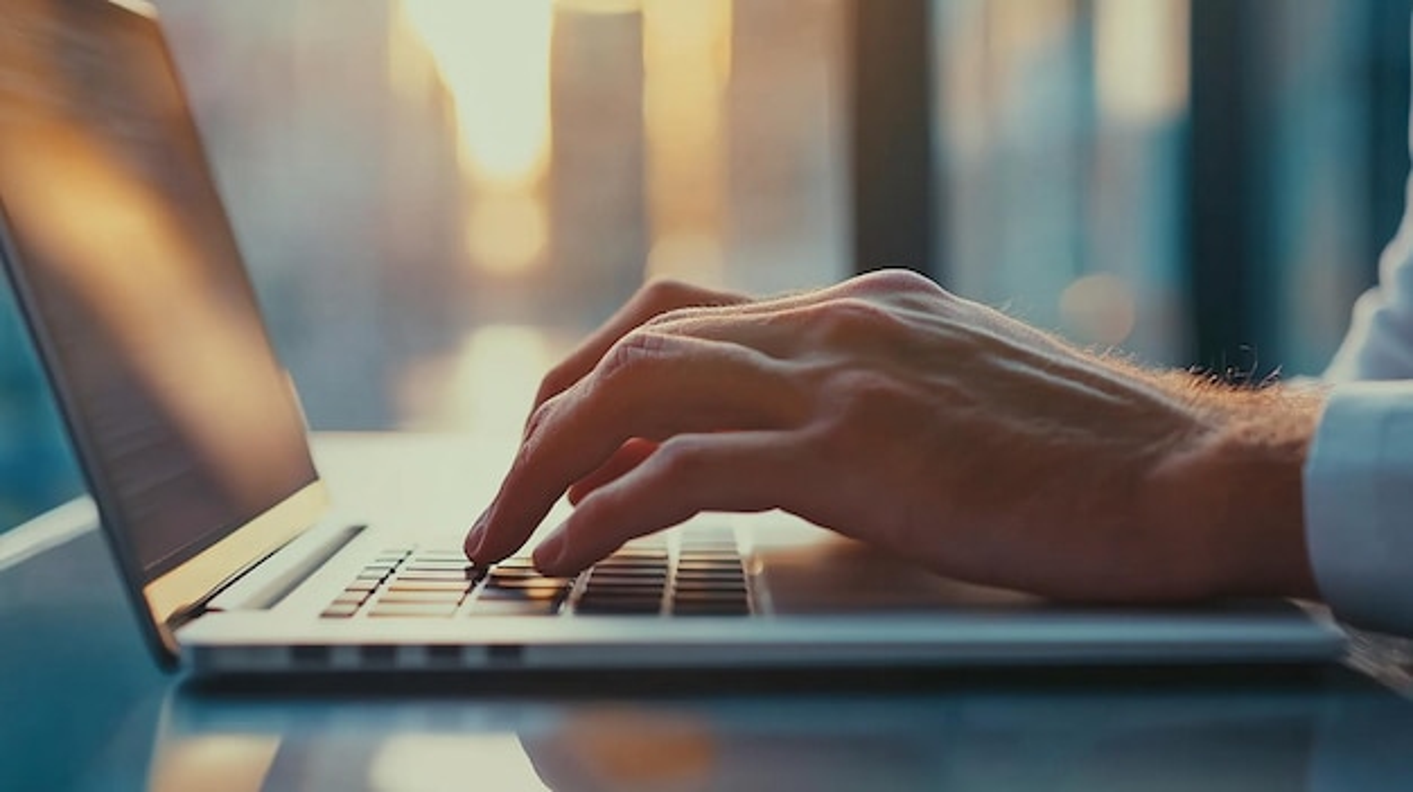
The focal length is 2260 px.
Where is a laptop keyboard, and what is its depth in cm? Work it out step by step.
Location: (531, 592)
Edges: (323, 610), (743, 574)
Size in pixels = sqrt((743 - 323)^2 + (610 - 574)^2) = 422 px
True size: about 10.5 cm
Depth = focal length * true size / size in pixels = 2260 * 10.5 / 422 = 56.2 cm
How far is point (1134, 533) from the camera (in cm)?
54.4
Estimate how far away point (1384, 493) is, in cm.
55.6
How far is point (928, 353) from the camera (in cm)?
58.8
